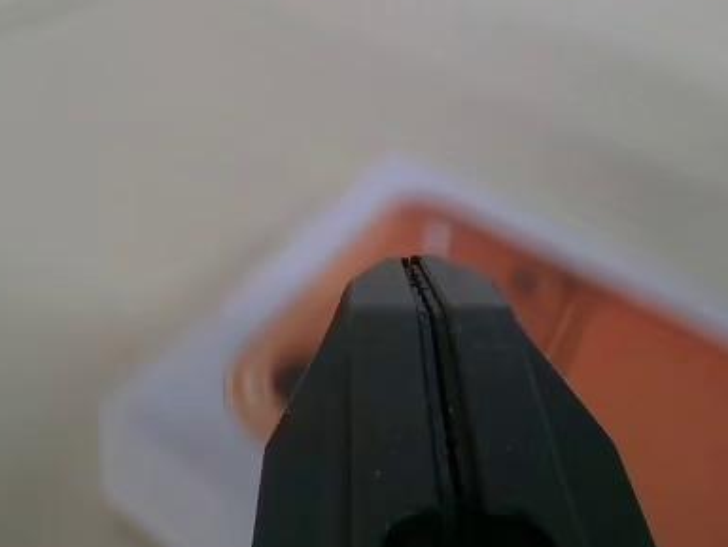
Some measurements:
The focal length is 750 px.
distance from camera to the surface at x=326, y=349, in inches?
3.1 in

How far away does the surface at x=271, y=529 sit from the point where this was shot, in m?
0.062 m

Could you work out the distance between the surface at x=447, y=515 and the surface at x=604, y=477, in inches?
0.6 in

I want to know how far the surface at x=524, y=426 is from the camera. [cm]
6.5 cm

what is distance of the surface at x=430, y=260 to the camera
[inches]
3.8 in

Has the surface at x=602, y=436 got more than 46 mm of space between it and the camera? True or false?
True

